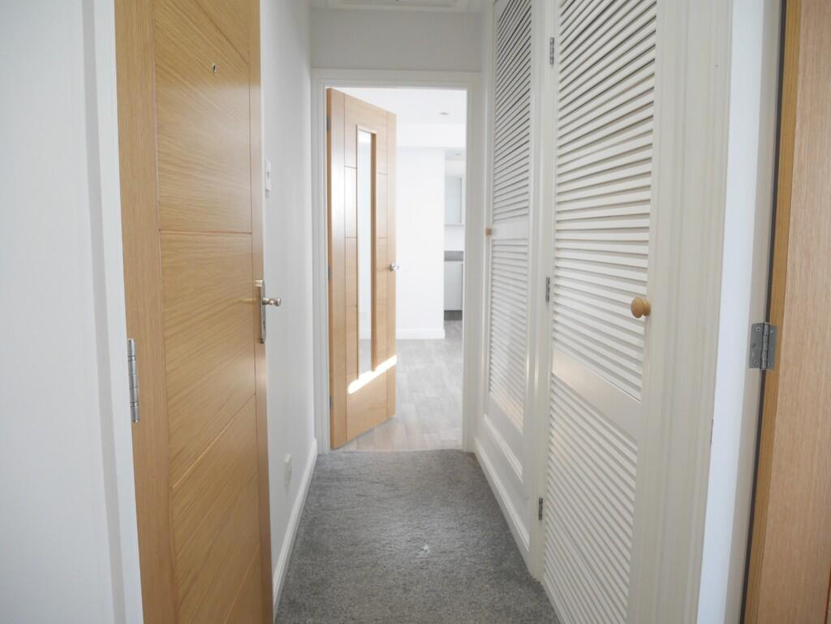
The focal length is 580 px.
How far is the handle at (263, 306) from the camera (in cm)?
141.1
